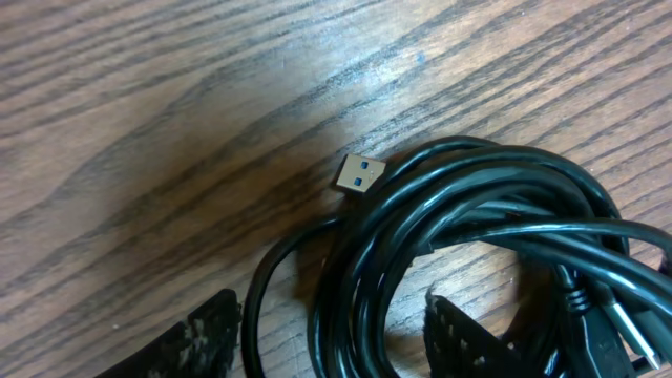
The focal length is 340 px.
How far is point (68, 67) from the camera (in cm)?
10.1
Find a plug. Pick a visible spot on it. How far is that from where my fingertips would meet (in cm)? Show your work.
Where the fingertips would meet: at (333, 310), depth: about 9.5 cm
Plug: at (362, 169), depth: about 11.5 cm
Ahead = object depth - fingertip depth = 11.5 - 9.5 = 2.0 cm
Right of the fingertips: about 1.0 cm
Down from the fingertips: about -4.0 cm
Total distance = sqrt(ahead^2 + right^2 + down^2) = sqrt(2.0^2 + 1.0^2 + (-4.0)^2) = 4.6 cm
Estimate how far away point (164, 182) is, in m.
0.109
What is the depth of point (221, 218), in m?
0.113
